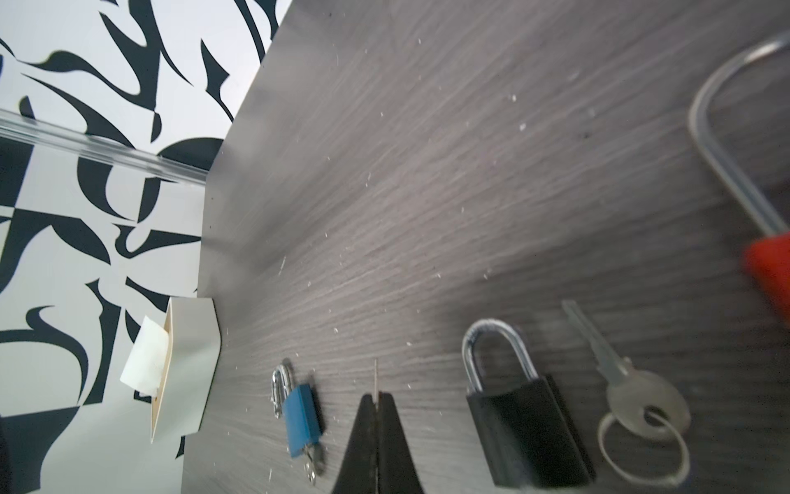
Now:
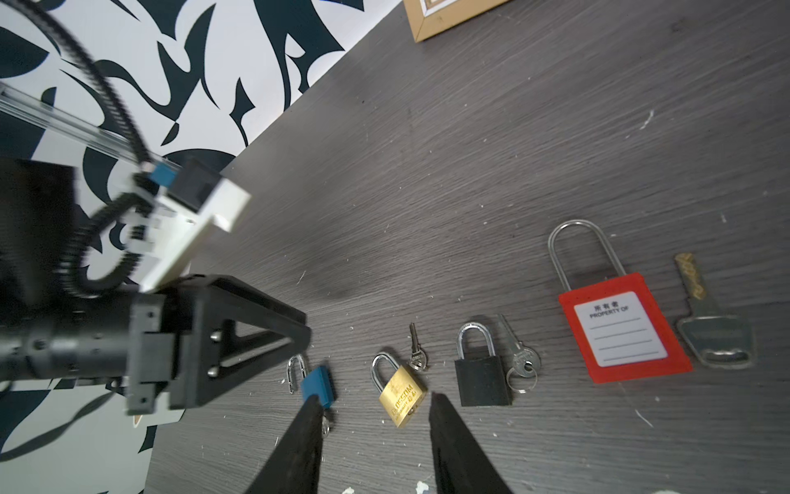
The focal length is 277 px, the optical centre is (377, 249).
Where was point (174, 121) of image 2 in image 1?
[153, 111]
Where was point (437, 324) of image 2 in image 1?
[450, 322]
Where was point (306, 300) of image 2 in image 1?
[287, 295]
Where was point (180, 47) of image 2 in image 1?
[126, 15]
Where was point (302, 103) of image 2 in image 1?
[272, 50]
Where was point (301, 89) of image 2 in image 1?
[272, 35]
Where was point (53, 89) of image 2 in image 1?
[26, 99]
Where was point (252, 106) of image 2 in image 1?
[226, 74]
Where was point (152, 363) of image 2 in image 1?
out of view
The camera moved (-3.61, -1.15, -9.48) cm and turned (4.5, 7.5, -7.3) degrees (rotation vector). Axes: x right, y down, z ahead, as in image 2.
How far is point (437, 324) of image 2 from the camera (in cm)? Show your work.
Same point in image 1: (450, 322)
Lens distortion: small
With the camera's turn undone = (450, 322) rotated by (-4.5, -7.5, 7.3) degrees = (403, 350)
Shift in x = 403 - 437 = -34 px
Pixels from centre = 403 - 377 = 26 px
Depth = (focal length × move right - pixels from centre × move ahead) / shift = (277 × (-3.61) - 26 × (-9.48)) / (-34) = (-999.97 - (-246.48)) / (-34) = -753.49 / (-34) = 22.2 cm
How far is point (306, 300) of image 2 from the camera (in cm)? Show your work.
Same point in image 1: (287, 295)
Lens distortion: small
With the camera's turn undone = (287, 295) rotated by (-4.5, -7.5, 7.3) degrees = (236, 306)
Shift in x = 236 - 306 = -70 px
Pixels from centre = 236 - 377 = -141 px
Depth = (focal length × move right - pixels from centre × move ahead) / shift = (277 × (-3.61) - (-141) × (-9.48)) / (-70) = (-999.97 - 1336.68) / (-70) = -2336.65 / (-70) = 33.4 cm
